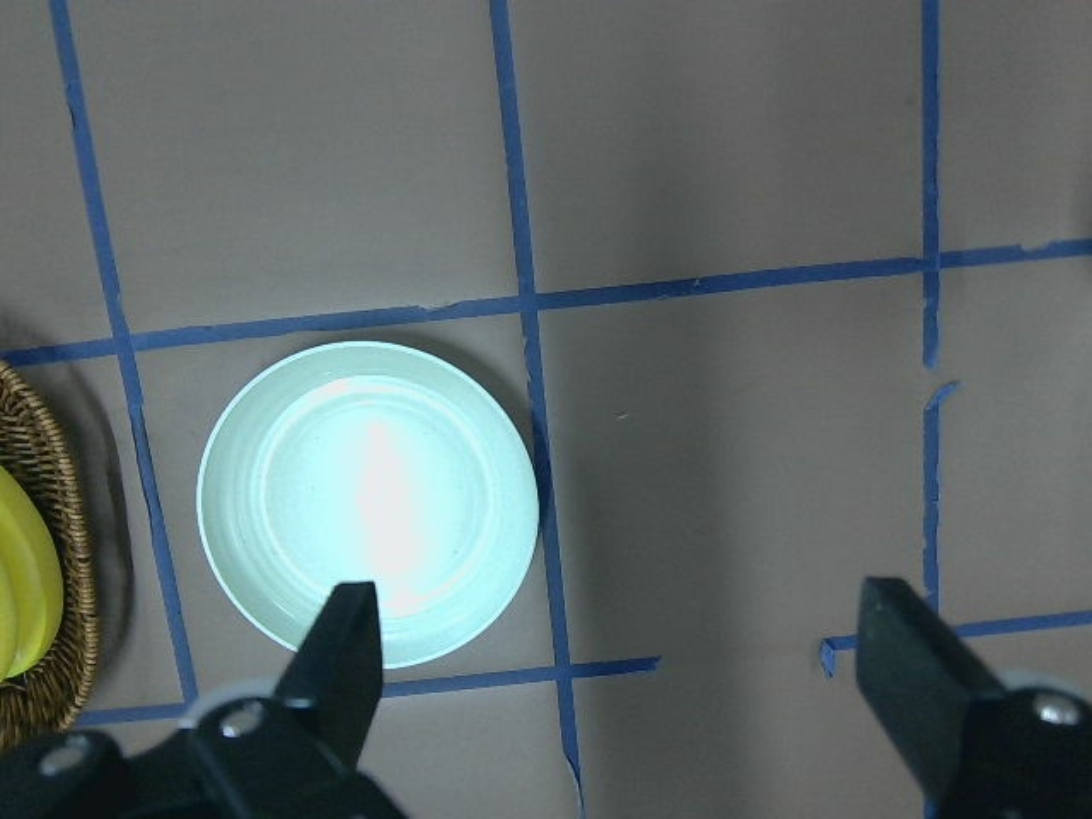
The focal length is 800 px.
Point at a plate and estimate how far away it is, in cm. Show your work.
Pixel: (362, 461)
Opposite edges: (200, 468), (536, 533)
Span in pixels = sqrt((536 - 200)^2 + (533 - 468)^2) = 342 px
Real span ≈ 19.8 cm
Distance = focal length * real span / span in pixels = 800 * 19.8 / 342 = 46.3 cm
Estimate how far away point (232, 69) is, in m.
0.437
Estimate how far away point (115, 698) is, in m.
0.506
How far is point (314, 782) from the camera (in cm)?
8.3
